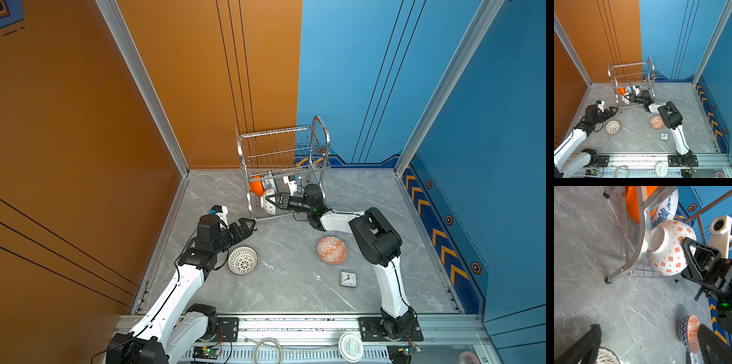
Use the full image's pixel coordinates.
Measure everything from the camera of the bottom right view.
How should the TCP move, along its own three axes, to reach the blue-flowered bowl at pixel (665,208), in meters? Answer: Right 0.041 metres / up 0.110 metres / forward 0.221 metres
